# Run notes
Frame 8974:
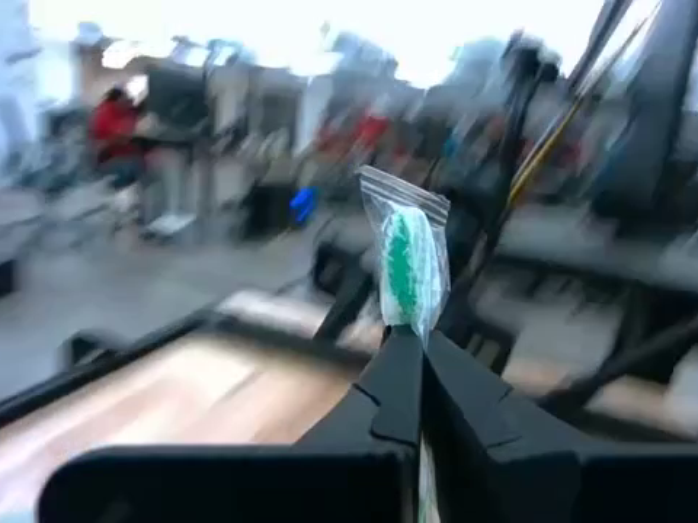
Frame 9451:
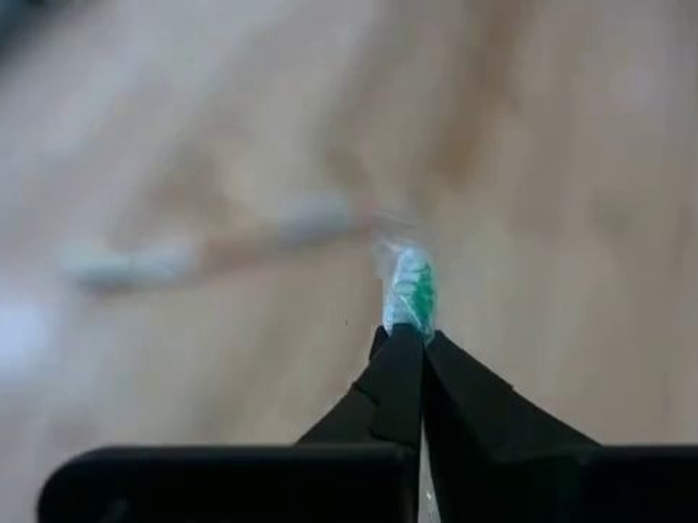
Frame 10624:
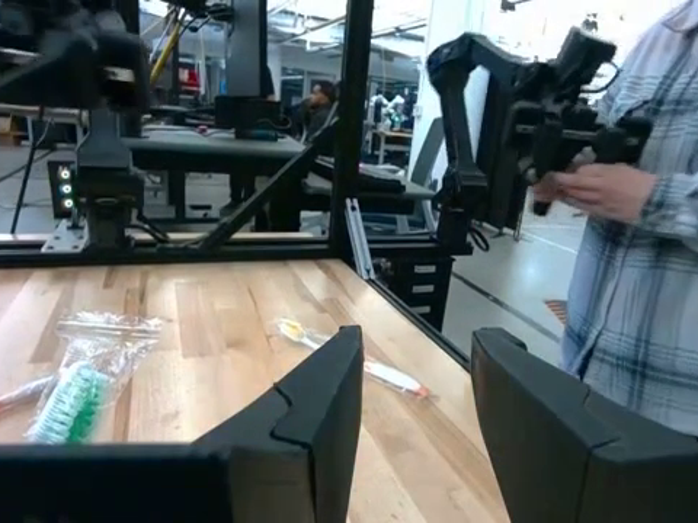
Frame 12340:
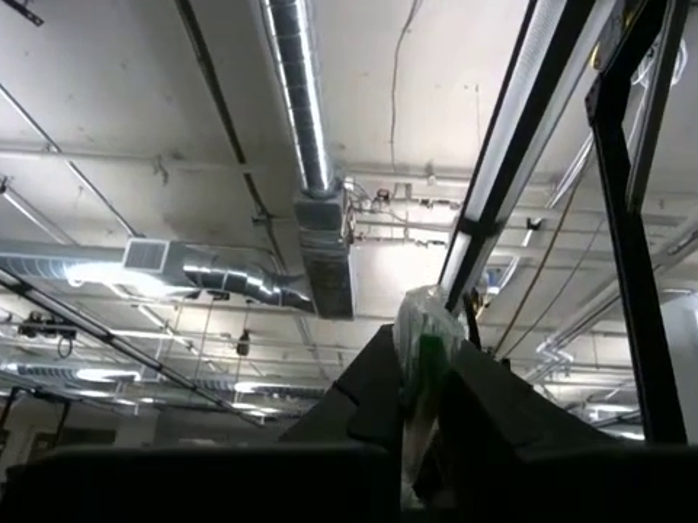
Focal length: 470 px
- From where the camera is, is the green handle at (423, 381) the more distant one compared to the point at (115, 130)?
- no
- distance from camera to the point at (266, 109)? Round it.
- about 2.4 metres
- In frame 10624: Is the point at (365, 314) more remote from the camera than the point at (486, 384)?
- yes
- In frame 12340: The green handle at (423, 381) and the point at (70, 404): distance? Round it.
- about 5.9 metres
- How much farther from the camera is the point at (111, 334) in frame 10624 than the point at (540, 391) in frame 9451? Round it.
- 0.2 metres
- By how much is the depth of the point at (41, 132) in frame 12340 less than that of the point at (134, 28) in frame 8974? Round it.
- 1.6 metres
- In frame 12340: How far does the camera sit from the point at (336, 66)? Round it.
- about 2.1 metres
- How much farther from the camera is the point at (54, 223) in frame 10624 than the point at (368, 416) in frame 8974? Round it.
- 0.5 metres
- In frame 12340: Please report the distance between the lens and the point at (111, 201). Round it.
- about 3.2 metres
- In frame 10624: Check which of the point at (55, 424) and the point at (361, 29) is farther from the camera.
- the point at (361, 29)
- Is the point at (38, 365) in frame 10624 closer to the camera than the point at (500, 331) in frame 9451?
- no
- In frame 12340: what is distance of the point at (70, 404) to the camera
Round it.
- about 5.0 metres
